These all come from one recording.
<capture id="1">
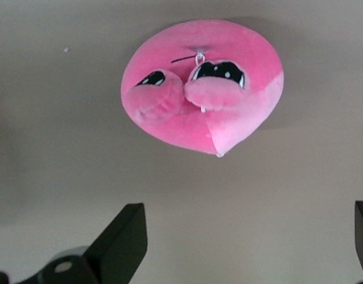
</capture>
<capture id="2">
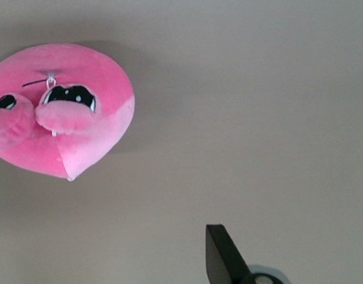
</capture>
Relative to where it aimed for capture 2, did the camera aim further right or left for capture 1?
left
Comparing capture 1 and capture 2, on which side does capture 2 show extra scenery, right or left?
right
